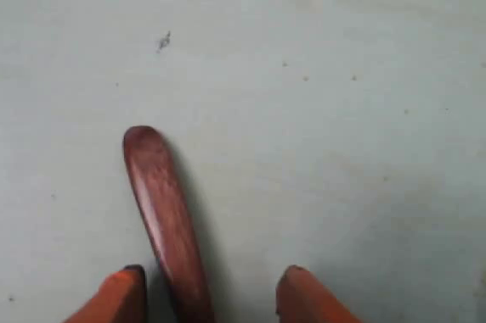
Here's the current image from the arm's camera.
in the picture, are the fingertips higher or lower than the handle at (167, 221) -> lower
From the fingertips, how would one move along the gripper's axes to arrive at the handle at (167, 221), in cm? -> 1.5 cm left, 1.9 cm up, 0.9 cm forward
